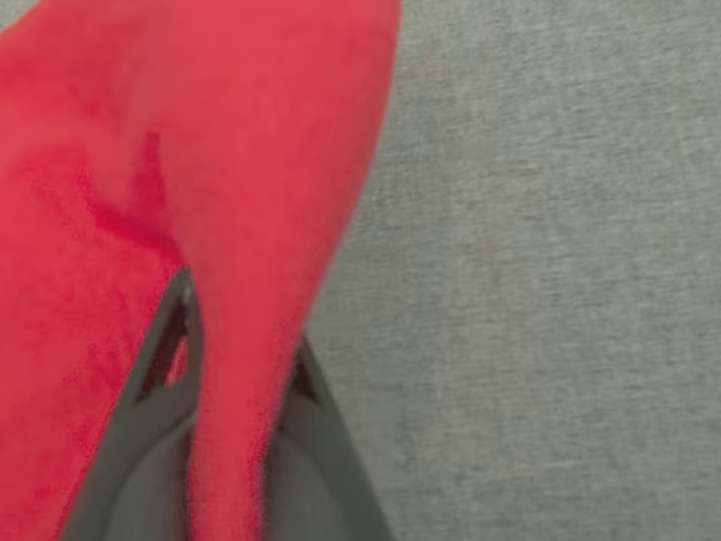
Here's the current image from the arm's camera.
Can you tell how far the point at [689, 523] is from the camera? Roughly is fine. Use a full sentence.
The distance between the lens and the point at [689, 523] is 16 cm.
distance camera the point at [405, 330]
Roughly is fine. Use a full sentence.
Along the camera's viewing axis, the point at [405, 330] is 17 cm out.
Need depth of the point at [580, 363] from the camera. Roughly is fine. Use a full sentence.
Relative to the camera, the point at [580, 363] sits at a depth of 16 cm.
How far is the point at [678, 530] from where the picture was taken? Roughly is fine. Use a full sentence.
The point at [678, 530] has a depth from the camera of 16 cm.
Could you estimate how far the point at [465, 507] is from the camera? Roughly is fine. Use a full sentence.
Measured from the camera, the point at [465, 507] is 16 cm away.
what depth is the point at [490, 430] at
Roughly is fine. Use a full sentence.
Along the camera's viewing axis, the point at [490, 430] is 16 cm out.
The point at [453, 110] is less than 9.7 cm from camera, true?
no
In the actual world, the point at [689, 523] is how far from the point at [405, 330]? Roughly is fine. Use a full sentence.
The straight-line distance between the point at [689, 523] and the point at [405, 330] is 6 cm.
